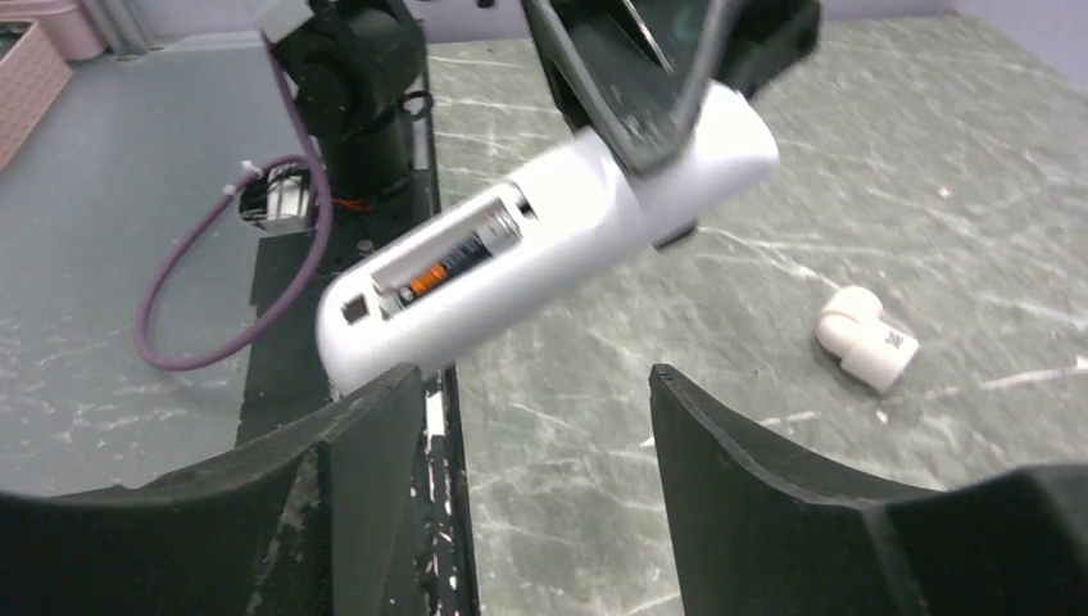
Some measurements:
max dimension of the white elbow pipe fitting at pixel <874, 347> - 2.4 in
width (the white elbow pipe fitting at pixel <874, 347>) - 1.4 in
